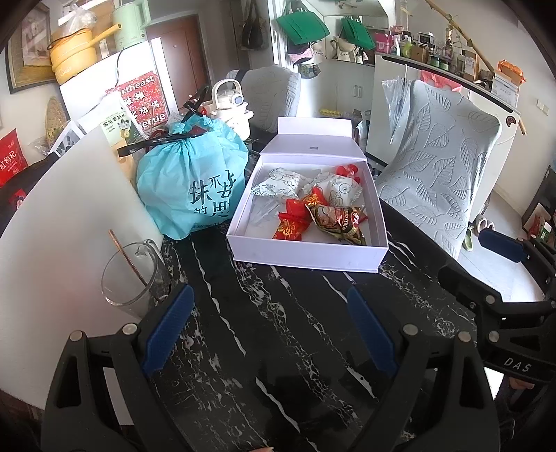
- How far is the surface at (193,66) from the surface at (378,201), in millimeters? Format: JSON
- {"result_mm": 4067}
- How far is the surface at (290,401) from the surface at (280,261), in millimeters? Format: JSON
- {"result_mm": 197}
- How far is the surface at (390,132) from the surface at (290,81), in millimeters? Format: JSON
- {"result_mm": 1323}
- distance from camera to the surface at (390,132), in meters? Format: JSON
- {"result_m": 1.417}
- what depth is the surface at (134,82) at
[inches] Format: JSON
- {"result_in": 23.8}
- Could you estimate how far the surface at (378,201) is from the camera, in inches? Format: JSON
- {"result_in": 12.2}
